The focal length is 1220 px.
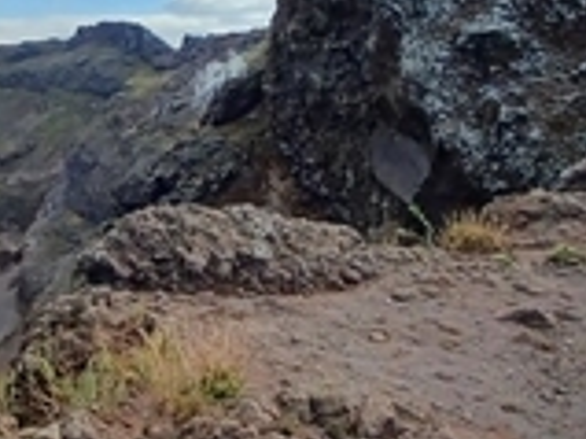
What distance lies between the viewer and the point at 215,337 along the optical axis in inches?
212

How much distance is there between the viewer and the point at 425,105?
16120mm

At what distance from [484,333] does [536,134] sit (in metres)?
9.20

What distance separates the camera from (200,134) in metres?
28.4

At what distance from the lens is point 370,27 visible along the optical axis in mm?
21091

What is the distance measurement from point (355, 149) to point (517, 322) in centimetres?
1437

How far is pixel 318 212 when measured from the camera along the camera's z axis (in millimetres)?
22301

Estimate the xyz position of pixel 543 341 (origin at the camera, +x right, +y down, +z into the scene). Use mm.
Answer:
(1255, 612, 6680)

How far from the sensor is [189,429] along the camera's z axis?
4.26 meters

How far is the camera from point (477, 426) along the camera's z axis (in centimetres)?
518

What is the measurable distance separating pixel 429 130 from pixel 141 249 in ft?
31.3

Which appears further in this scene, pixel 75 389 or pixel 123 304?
pixel 123 304

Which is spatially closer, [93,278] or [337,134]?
[93,278]

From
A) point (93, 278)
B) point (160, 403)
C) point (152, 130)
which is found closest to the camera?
point (160, 403)

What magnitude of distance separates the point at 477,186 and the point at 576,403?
10243mm

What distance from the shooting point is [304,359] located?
18.7 feet

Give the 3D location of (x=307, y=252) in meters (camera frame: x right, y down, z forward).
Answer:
(0.07, 0.20, 7.94)

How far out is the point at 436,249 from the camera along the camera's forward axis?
28.9 ft

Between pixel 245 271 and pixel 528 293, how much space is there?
167 centimetres

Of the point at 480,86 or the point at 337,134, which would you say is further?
the point at 337,134

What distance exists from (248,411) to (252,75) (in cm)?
2484

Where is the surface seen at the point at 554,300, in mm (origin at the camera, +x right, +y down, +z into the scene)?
(1472, 452, 7480)

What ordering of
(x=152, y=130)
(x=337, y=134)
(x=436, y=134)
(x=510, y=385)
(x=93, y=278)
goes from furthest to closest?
(x=152, y=130) → (x=337, y=134) → (x=436, y=134) → (x=93, y=278) → (x=510, y=385)
